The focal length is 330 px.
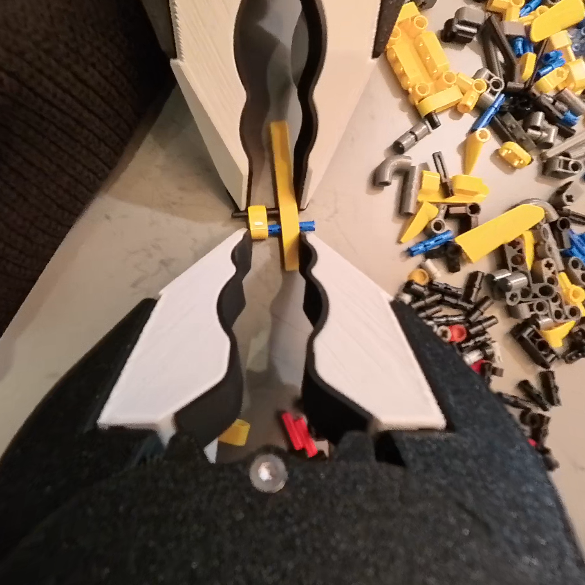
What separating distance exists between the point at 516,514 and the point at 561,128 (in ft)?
0.66

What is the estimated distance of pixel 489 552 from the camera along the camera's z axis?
0.05 meters

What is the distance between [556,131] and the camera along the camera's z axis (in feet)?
0.56

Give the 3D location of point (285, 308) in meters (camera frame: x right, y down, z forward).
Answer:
(-0.004, 0.006, 0.155)

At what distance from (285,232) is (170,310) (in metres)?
0.07

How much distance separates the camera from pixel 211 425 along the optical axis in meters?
0.07

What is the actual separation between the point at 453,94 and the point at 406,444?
6.75 inches

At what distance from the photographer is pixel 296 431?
0.15m

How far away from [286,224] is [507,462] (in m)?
0.11

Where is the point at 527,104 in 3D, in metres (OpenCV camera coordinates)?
(0.120, -0.098, 0.169)

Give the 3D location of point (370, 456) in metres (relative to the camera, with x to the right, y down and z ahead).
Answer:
(0.013, 0.028, 0.061)

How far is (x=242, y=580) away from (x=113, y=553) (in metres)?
0.02

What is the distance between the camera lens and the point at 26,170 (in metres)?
0.12

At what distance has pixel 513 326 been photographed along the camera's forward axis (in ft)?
0.56

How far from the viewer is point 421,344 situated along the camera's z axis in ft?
0.27

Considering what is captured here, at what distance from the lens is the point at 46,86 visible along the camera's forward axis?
10.4 centimetres

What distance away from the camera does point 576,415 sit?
17.5 cm

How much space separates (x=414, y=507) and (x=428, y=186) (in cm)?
14.4
